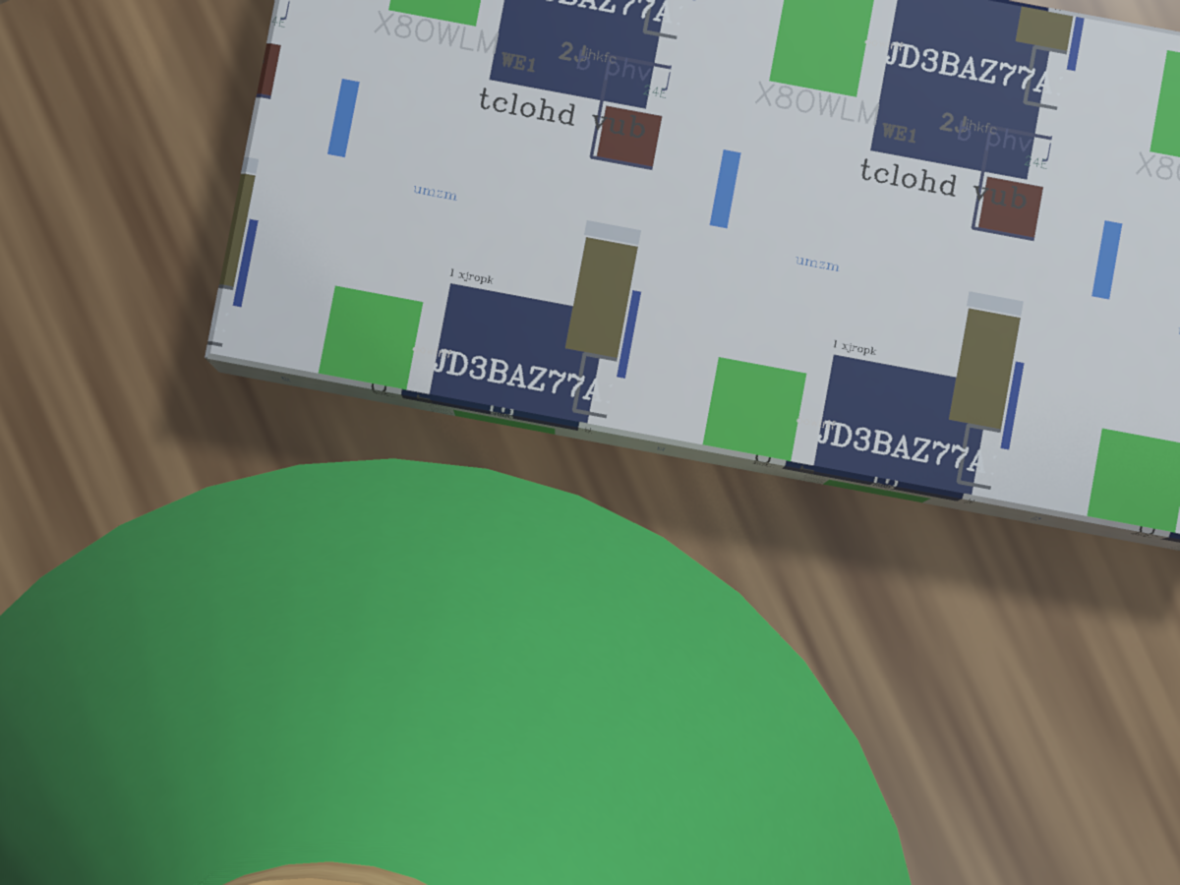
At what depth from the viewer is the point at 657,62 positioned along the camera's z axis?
46.5cm

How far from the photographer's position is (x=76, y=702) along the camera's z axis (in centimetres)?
22.6

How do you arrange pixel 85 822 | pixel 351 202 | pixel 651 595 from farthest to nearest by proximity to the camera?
pixel 351 202 > pixel 651 595 > pixel 85 822

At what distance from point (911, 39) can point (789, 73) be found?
19mm

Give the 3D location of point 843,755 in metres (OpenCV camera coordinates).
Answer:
(0.020, 0.025, 0.245)

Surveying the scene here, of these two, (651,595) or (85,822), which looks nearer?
(85,822)

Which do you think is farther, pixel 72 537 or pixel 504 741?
pixel 72 537

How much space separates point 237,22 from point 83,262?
0.045 metres

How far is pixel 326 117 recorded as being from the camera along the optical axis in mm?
464

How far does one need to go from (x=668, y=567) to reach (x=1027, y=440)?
225 millimetres

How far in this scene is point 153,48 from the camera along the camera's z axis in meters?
0.487

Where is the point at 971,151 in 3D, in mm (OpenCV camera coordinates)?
(58, -44, 465)

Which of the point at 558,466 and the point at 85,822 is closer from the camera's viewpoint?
the point at 85,822

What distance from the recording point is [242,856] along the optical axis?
0.637 feet

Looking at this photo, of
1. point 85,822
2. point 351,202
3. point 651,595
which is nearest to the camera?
point 85,822

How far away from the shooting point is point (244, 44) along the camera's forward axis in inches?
19.19

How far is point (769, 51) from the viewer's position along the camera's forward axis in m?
0.466

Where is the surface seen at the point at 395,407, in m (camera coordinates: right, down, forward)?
(-0.031, -0.005, 0.483)

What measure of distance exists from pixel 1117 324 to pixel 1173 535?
0.033m

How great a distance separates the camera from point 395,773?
0.203 meters

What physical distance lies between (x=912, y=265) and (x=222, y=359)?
0.105 metres

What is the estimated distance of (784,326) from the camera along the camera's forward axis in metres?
0.463

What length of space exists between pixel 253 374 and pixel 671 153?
73 millimetres
